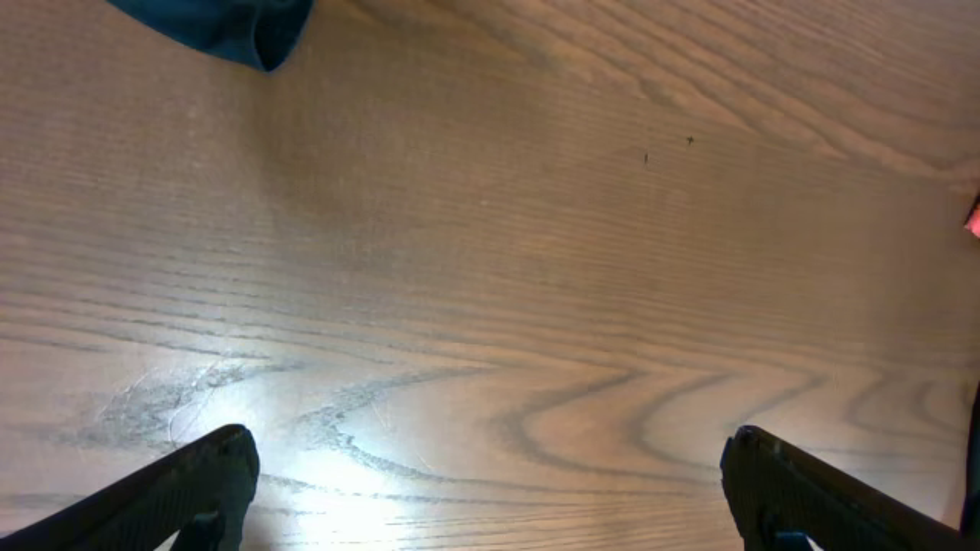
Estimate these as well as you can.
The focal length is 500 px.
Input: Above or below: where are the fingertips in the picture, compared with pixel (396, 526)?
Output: Above
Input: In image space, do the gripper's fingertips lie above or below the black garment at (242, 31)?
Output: Below
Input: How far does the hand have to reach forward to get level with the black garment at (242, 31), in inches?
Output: 6.8 inches
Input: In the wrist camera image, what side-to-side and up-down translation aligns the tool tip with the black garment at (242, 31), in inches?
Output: Left by 4.3 inches, up by 2.9 inches
